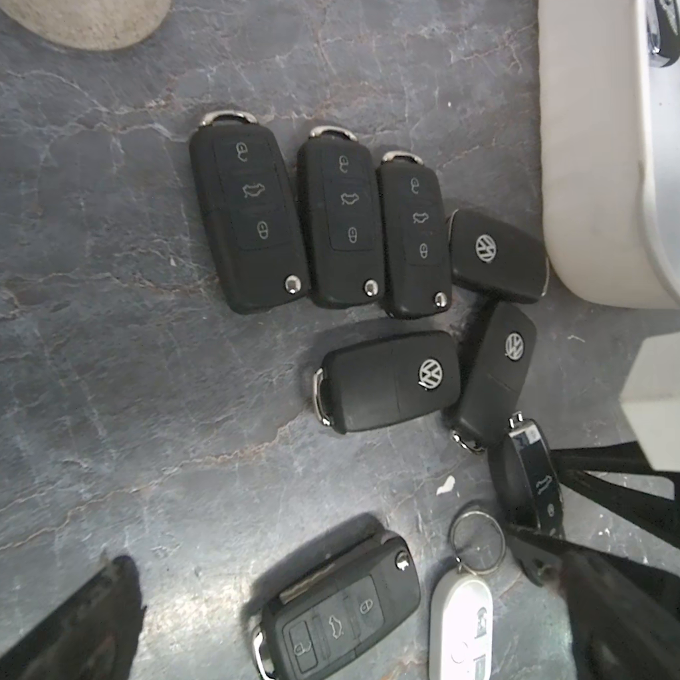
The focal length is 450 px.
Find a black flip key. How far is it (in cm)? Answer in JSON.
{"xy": [340, 207], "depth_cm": 17.5}
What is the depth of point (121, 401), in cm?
15.3
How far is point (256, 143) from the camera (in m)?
0.16
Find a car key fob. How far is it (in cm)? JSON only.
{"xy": [238, 165], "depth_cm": 15.8}
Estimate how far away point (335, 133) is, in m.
0.18
